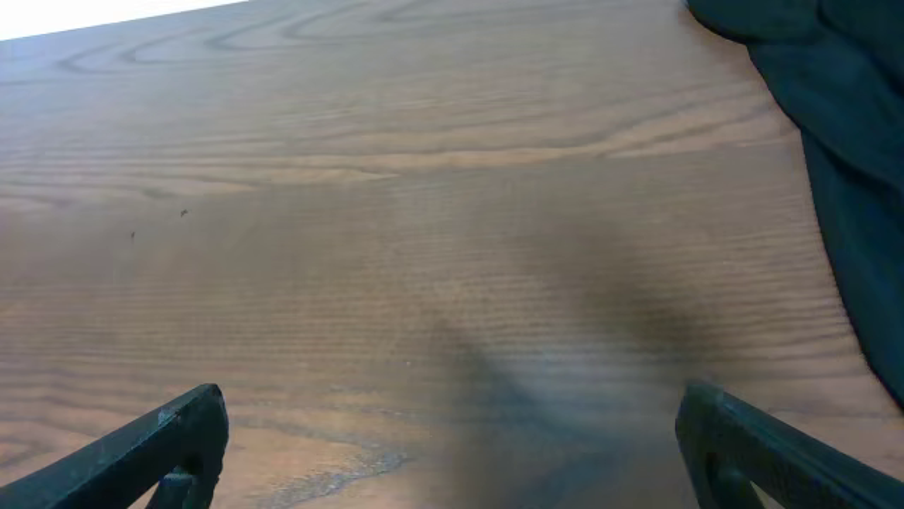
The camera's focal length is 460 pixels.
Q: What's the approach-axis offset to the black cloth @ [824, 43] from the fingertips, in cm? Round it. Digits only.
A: 26
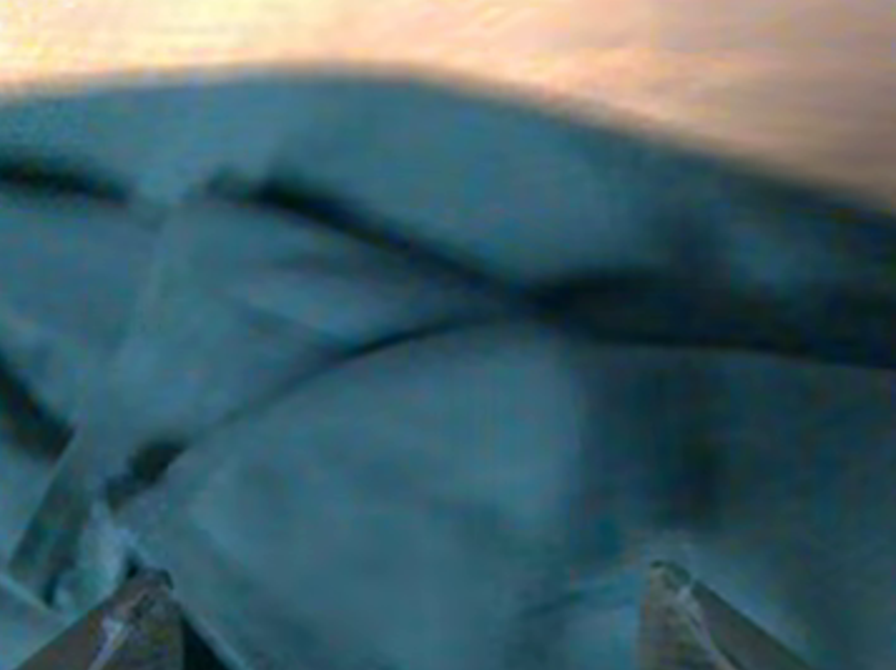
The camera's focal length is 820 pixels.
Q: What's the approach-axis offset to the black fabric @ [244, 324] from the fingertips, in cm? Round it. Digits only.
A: 13
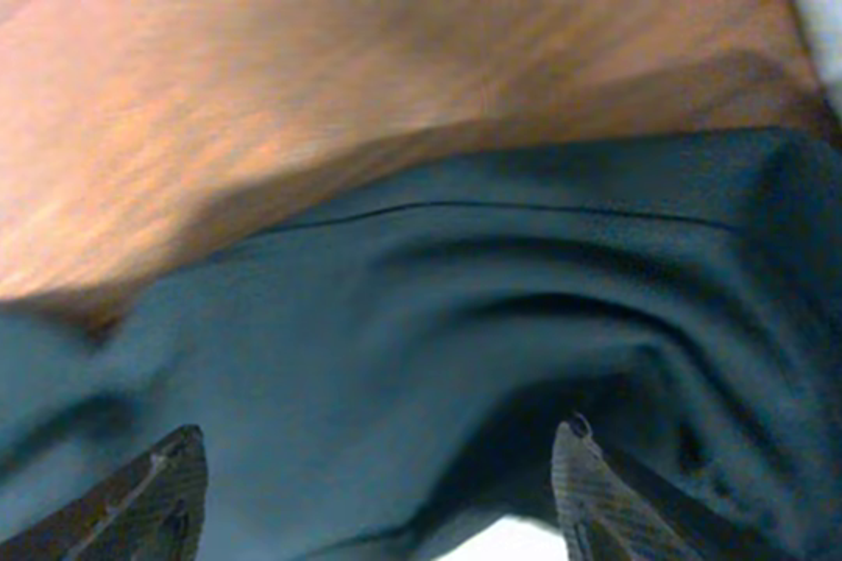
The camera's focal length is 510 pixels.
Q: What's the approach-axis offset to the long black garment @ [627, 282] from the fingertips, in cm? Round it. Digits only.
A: 5
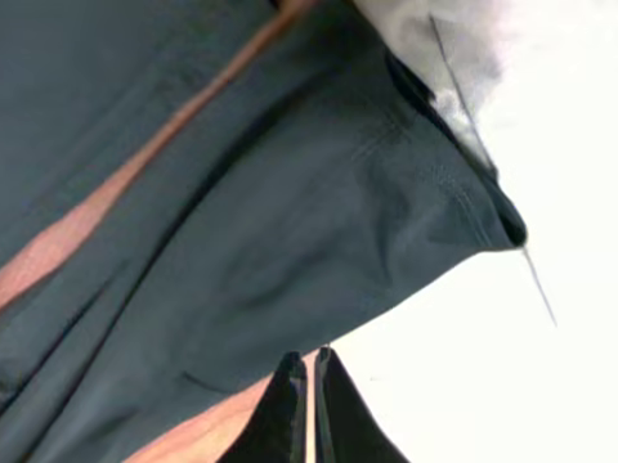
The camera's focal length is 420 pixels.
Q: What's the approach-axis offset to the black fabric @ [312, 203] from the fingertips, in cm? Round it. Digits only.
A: 10
